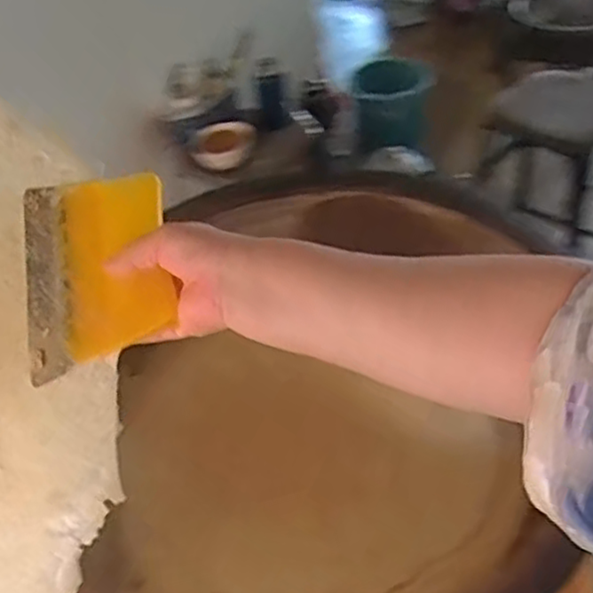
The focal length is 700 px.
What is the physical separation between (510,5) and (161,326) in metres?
1.772

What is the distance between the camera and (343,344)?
0.436 m

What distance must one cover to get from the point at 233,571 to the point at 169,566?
0.073 meters

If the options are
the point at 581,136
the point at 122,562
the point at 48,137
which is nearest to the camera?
the point at 48,137

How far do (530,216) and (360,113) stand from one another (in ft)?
2.020

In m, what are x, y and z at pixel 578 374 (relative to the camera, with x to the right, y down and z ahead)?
(0.134, 0.037, 0.337)

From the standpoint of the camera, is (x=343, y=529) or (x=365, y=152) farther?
(x=365, y=152)

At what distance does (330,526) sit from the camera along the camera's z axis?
2.686ft

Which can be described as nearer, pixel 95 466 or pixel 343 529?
pixel 95 466

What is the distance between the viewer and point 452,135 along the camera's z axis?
5.797ft

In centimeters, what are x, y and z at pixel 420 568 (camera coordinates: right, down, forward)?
(13.7, 30.1, 78.6)

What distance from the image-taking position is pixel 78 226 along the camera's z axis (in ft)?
1.748

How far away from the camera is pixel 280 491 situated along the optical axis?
832 millimetres

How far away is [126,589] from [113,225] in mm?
460

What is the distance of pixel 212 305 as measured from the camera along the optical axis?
0.467m

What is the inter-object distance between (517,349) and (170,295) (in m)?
0.245

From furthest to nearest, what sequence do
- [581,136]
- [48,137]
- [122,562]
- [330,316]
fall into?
[581,136] → [122,562] → [48,137] → [330,316]

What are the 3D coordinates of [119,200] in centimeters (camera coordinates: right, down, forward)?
(-13.6, -7.4, 53.7)

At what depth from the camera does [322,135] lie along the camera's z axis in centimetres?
208.4

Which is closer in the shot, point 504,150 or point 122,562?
point 122,562

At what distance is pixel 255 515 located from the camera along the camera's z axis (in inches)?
32.59

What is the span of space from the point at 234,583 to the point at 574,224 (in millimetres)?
1495

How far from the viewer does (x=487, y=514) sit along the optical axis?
77.3cm
